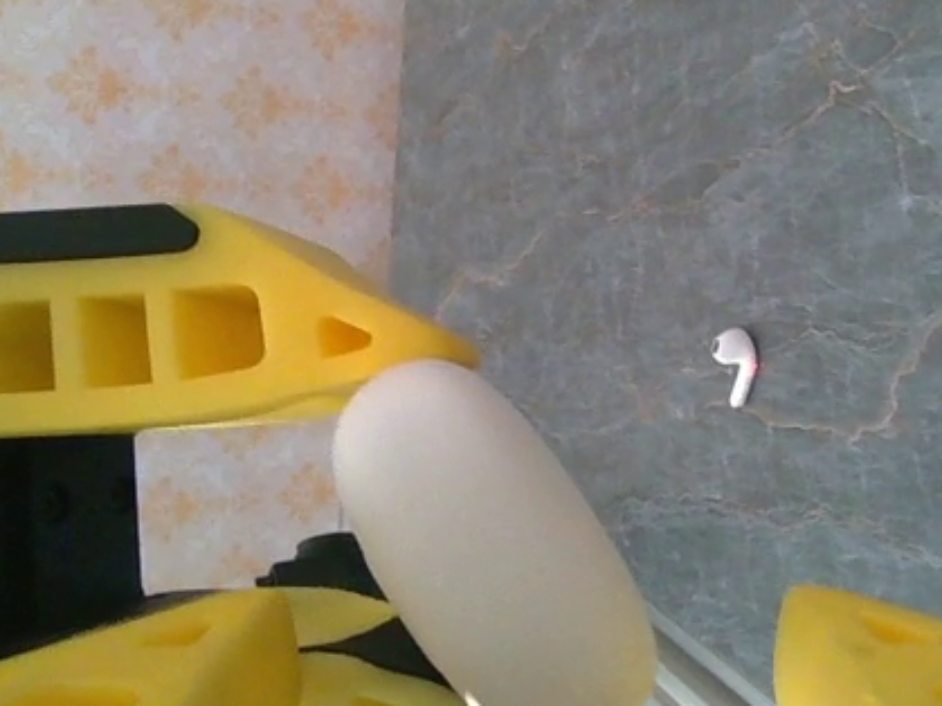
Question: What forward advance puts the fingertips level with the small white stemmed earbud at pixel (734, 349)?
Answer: about 24.6 centimetres

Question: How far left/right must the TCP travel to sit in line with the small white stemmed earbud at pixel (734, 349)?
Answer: 8.3 centimetres right

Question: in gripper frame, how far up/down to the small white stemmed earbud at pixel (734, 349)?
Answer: 10.5 centimetres down

